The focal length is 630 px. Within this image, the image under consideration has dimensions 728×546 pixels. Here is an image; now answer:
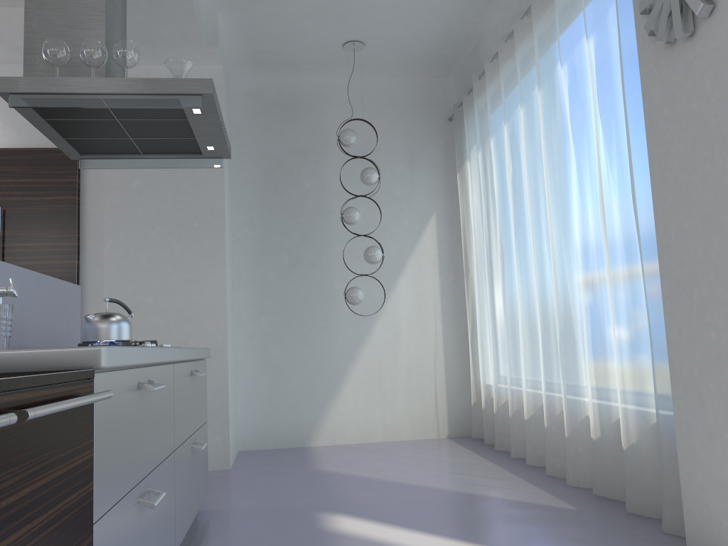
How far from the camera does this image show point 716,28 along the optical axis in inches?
91.3

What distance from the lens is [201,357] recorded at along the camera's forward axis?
328cm

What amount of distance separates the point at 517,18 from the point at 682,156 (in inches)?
87.7

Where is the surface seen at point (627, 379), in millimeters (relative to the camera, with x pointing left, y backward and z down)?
(-1299, -3109, 528)

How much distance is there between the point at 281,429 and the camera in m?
5.69

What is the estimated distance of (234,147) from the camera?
19.5 feet

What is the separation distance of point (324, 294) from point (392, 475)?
6.75ft

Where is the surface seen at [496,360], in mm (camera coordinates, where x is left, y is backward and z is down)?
(-1055, -5015, 698)

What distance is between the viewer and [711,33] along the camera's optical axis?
2349 millimetres

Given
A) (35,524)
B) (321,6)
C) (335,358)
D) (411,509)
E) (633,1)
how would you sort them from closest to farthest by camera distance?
(35,524) < (633,1) < (411,509) < (321,6) < (335,358)

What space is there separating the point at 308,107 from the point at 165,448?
14.3 feet

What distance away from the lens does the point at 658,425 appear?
9.20 ft

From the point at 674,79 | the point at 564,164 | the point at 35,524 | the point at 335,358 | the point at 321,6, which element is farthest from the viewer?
the point at 335,358

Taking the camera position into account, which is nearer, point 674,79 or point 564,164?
point 674,79

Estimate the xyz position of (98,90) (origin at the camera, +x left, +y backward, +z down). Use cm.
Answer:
(116, -276, -80)

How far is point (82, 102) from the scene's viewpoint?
2753 millimetres

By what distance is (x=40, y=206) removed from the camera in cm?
478

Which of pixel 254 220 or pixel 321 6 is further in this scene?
pixel 254 220

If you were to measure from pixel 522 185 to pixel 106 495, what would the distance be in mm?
3596

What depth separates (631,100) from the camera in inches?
118

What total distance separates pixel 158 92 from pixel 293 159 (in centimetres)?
324

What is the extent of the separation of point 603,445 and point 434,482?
113 centimetres

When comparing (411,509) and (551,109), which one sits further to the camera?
(551,109)
